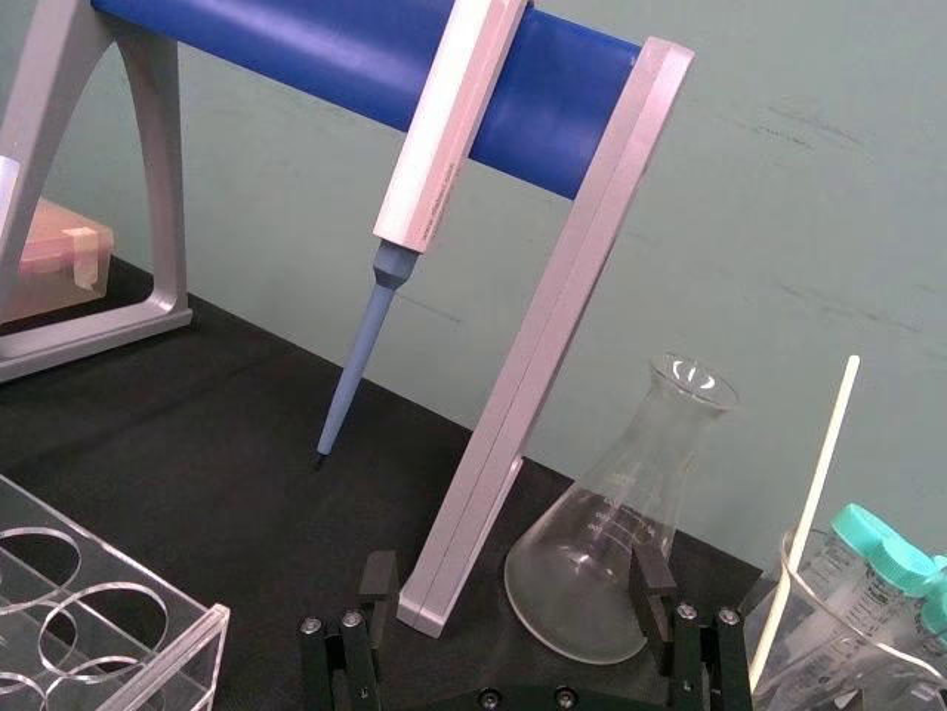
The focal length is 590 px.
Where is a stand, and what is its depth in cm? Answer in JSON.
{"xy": [563, 296], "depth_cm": 24.5}
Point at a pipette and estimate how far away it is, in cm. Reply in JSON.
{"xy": [446, 134], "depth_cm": 22.6}
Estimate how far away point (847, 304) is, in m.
0.565
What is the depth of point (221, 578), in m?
0.268
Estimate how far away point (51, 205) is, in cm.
42.6
